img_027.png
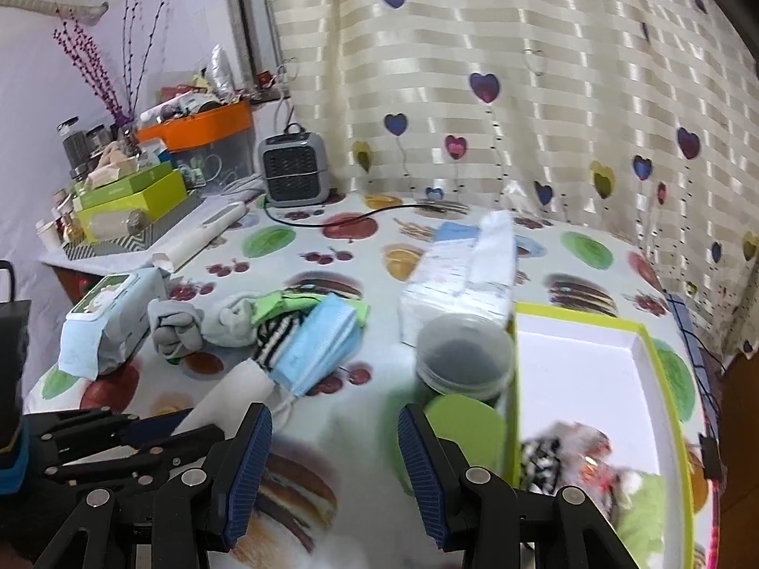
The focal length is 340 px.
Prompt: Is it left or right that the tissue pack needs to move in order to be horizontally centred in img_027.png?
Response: Right

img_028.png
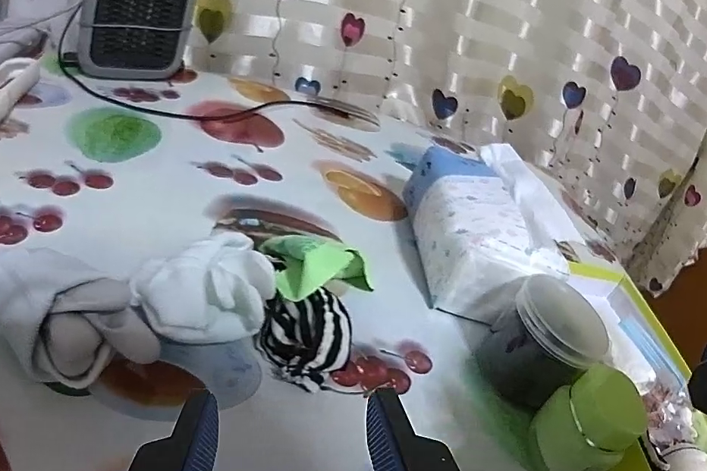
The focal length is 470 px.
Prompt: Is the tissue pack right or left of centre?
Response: Right

